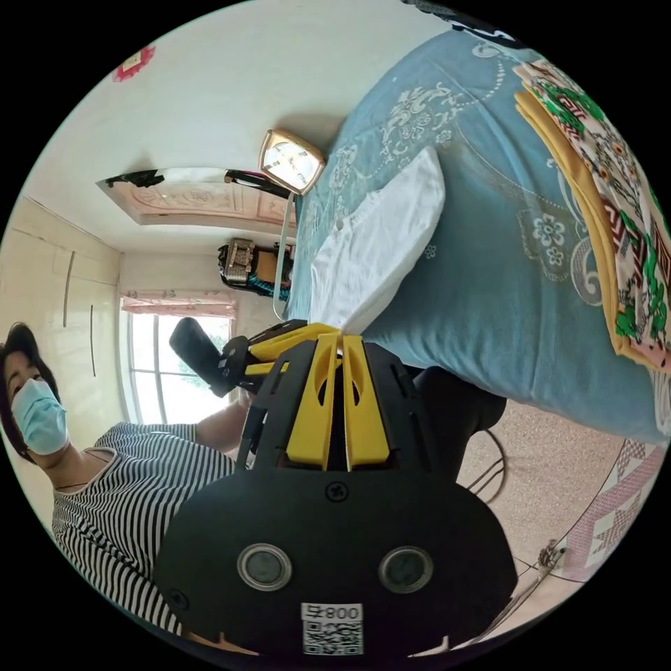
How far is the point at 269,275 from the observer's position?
127.71 inches

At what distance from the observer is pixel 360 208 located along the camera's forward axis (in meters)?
0.61

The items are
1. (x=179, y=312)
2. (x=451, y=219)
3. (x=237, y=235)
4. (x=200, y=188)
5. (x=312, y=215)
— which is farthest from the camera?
(x=179, y=312)

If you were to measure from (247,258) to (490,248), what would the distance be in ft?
11.24

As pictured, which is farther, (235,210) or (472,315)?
(235,210)

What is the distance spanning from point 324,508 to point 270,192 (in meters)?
2.29

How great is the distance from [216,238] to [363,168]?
3314mm

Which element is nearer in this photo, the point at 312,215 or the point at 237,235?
the point at 312,215

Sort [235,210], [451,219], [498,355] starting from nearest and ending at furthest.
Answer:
[498,355] → [451,219] → [235,210]

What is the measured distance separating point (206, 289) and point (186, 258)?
0.82 m

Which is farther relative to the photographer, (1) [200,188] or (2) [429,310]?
(1) [200,188]

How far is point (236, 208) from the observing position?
82.39 inches

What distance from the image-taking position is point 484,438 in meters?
0.81

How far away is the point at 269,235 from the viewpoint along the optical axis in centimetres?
278.8

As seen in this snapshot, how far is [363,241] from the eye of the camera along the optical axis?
0.59 meters

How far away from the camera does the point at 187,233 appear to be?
2.40 metres

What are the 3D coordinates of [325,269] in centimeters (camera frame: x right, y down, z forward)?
(-5.9, -33.3, 85.9)

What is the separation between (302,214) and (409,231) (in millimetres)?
1409

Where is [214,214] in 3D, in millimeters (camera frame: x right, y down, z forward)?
(-1832, -1878, 2191)

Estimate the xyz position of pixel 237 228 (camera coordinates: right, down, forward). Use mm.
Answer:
(-1543, -1741, 2471)

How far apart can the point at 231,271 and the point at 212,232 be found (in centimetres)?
75.6

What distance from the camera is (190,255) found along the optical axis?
10.525ft

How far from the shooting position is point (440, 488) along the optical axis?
44 millimetres
